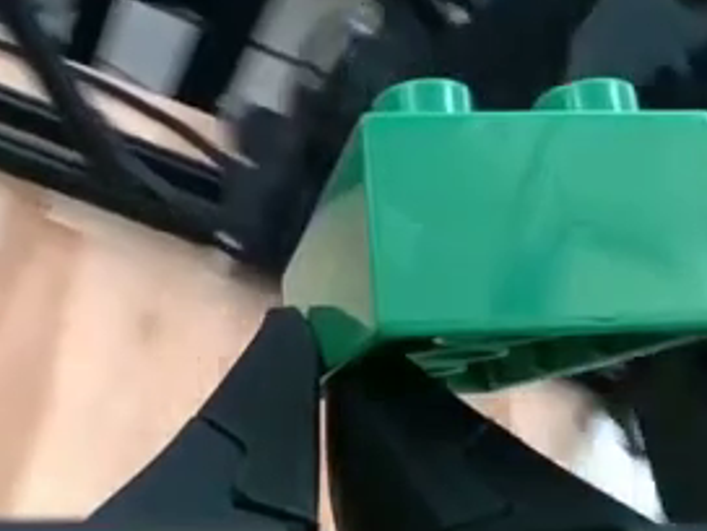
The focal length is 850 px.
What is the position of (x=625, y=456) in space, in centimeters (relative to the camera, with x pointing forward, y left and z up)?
(52.1, -15.4, -10.9)

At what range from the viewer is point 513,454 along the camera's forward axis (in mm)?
73

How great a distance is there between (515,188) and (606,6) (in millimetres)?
121

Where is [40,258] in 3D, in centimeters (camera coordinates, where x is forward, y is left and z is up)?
(51.6, 19.8, 0.4)

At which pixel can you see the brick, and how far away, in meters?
[536,240], 0.076 meters

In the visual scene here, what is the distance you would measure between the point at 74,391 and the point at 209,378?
8.6 cm

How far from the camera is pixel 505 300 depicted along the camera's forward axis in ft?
0.24

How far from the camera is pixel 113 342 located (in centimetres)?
49.5

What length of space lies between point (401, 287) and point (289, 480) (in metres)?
0.02

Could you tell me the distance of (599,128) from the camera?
79 millimetres

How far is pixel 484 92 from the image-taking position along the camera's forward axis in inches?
8.03

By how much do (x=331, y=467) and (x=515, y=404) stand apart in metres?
0.56

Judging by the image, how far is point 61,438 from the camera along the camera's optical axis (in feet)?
1.41

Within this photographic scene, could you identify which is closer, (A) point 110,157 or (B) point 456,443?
(B) point 456,443

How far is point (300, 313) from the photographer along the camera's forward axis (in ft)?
0.35

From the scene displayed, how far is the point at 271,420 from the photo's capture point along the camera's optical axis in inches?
2.97

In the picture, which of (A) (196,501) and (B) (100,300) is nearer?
(A) (196,501)

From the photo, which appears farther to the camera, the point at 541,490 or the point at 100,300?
the point at 100,300
